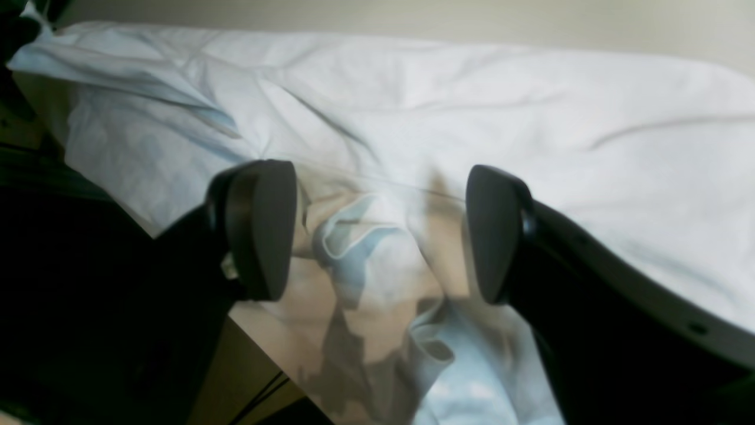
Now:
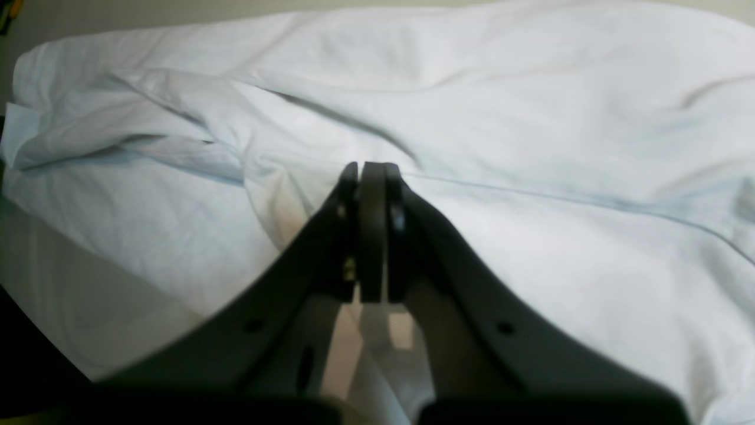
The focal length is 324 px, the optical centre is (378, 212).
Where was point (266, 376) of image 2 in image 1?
on the gripper
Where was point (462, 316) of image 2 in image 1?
on the gripper
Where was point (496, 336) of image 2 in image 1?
on the gripper
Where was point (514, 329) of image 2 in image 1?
on the gripper
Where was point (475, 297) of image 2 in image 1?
on the gripper
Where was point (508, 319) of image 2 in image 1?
on the gripper
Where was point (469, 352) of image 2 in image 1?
on the gripper
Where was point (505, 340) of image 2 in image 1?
on the gripper
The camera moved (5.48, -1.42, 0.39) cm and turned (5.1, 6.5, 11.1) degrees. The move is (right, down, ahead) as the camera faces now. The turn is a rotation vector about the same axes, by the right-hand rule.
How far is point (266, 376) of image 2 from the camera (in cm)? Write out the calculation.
In image 1: it moves with the camera, so can't triangulate
Depth by eye ≈ 5.2 cm
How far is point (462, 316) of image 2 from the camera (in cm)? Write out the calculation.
In image 1: it moves with the camera, so can't triangulate
Depth by eye ≈ 6.1 cm
